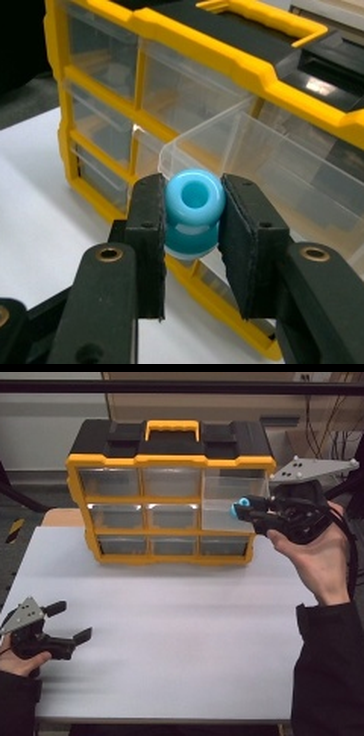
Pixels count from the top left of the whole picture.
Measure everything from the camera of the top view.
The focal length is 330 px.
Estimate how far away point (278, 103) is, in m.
0.22
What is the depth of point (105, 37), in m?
0.33
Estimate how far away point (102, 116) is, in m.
0.37
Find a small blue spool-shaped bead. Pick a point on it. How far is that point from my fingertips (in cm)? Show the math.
Where the fingertips would meet: at (190, 207), depth ≈ 11.2 cm
Small blue spool-shaped bead: at (193, 213), depth ≈ 9.3 cm
Ahead = object depth - fingertip depth = 9.3 - 11.2 = -1.9 cm
Right of the fingertips ≈ -0.1 cm
Down from the fingertips ≈ 0.0 cm
Straight-line distance = √(ahead² + right² + down²) = √((-1.9)² + (-0.1)² + 0.0²) = 1.9 cm
